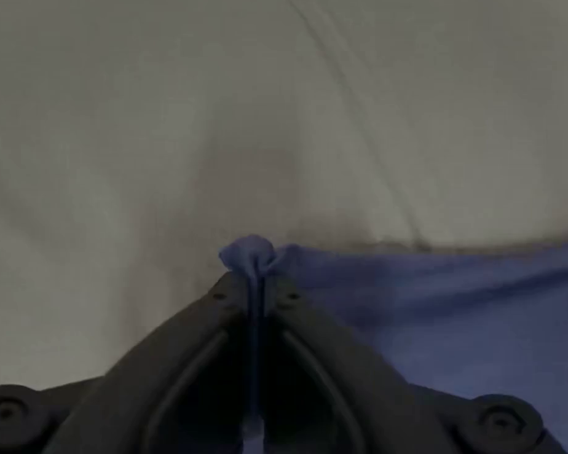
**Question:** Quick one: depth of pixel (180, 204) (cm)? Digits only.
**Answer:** 15.0

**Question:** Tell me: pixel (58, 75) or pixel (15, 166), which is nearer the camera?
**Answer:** pixel (15, 166)

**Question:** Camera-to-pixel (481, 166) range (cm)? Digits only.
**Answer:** 16.2

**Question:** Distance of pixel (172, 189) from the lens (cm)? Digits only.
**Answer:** 15.2

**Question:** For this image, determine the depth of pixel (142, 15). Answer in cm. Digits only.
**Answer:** 20.2

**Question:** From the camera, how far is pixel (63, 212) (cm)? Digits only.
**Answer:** 14.5

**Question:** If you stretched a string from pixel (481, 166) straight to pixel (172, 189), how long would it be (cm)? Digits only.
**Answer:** 15.4

